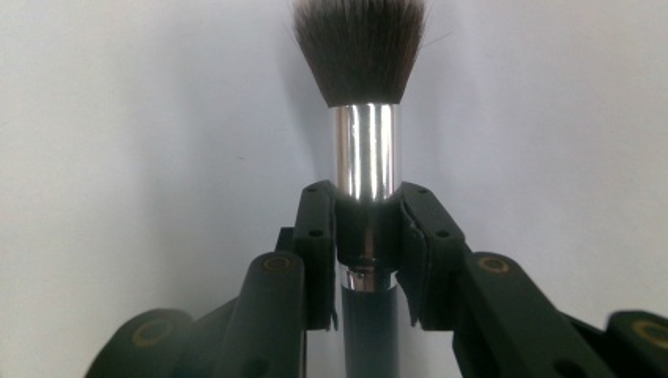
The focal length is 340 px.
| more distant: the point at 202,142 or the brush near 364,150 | the point at 202,142 |
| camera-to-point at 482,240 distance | 12.5 centimetres |
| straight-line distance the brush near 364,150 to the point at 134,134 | 9.0 centimetres |
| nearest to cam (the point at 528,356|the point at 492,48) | the point at 528,356 |
